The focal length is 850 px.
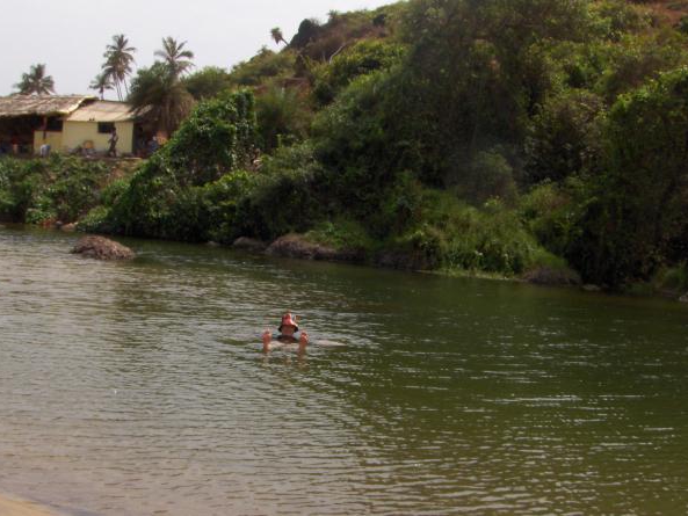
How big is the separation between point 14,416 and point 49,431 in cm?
84

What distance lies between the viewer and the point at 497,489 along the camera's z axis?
10.00 metres

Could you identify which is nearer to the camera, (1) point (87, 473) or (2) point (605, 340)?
(1) point (87, 473)

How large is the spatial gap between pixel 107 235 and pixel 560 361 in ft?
114

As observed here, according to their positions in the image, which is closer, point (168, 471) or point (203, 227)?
point (168, 471)

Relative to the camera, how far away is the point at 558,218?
38.3 metres

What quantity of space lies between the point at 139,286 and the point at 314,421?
14.5 m

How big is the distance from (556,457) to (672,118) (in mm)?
25744

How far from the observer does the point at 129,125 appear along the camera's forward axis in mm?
62738

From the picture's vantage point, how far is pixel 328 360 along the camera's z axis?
16.9m

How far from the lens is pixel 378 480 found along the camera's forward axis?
1007 centimetres

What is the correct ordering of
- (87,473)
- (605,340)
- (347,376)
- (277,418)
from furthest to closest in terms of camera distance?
1. (605,340)
2. (347,376)
3. (277,418)
4. (87,473)

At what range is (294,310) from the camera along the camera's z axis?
2315cm

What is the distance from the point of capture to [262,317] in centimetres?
2143

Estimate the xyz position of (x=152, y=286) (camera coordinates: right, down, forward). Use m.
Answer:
(-5.84, 0.88, 25.81)

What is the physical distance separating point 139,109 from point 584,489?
56427 millimetres

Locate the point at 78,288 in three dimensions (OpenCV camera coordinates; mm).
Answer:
(-7610, 864, 24245)

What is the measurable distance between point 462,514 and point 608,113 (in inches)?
1261

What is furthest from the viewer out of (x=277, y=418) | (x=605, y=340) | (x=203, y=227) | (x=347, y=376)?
(x=203, y=227)

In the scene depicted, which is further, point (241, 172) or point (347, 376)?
point (241, 172)

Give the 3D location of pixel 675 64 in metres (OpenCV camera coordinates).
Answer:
(16.60, -9.69, 42.42)

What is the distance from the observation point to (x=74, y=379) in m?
13.8

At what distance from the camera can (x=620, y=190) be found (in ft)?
117
